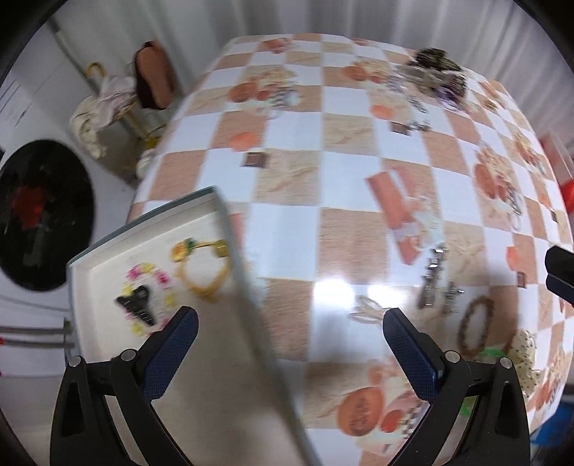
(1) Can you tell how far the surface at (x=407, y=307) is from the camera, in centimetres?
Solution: 16.4 cm
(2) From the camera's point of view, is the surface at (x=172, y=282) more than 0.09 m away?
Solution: yes
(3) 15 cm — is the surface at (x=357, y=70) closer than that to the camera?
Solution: no
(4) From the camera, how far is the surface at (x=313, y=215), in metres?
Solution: 0.192 m
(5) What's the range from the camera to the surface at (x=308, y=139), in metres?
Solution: 0.217 m
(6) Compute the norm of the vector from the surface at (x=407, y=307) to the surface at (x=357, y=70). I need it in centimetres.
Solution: 34.6 cm
